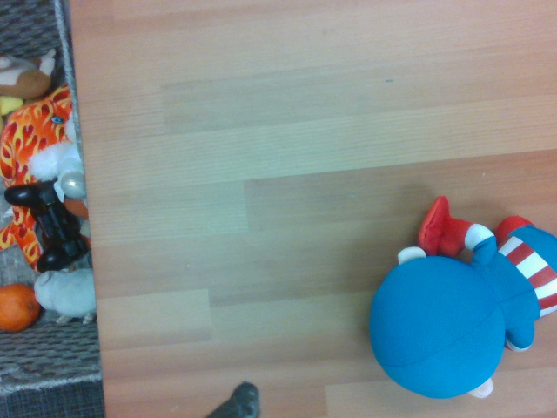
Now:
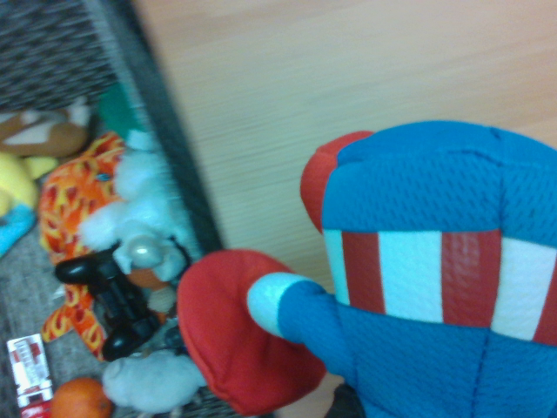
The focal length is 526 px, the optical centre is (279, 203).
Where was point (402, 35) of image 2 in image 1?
[226, 53]
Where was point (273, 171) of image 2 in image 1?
[126, 131]
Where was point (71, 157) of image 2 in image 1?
[35, 100]
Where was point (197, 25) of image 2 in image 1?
[89, 23]
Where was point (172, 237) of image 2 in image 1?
hidden
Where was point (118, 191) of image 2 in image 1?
[67, 133]
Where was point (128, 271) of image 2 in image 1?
[62, 199]
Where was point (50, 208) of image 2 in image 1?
[8, 141]
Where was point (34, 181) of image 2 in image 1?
[2, 117]
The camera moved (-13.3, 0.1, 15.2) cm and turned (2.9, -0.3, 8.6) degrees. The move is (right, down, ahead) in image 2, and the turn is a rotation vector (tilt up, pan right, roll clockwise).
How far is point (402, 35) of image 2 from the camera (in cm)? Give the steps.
In image 1: (226, 53)
Lens distortion: small
Corrected for the turn = (226, 53) rotated by (-2.9, 0.3, -8.6) degrees = (210, 91)
Parallax in x = 210 - 402 = -192 px
Pixels from centre = 210 - 279 = -69 px
Depth = (focal length * move right - pixels from centre * move ahead) / parallax = (526 * (-13.3) - (-69) * 15.2) / (-192) = (-6995.8 - (-1048.8)) / (-192) = -5947 / (-192) = 31.0 cm
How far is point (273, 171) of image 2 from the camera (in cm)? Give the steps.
In image 1: (126, 131)
Lens distortion: small
Corrected for the turn = (126, 131) rotated by (-2.9, 0.3, -8.6) degrees = (123, 181)
Parallax in x = 123 - 273 = -150 px
Pixels from centre = 123 - 279 = -156 px
Depth = (focal length * move right - pixels from centre * move ahead) / parallax = (526 * (-13.3) - (-156) * 15.2) / (-150) = (-6995.8 - (-2371.2)) / (-150) = -4624.6 / (-150) = 30.8 cm
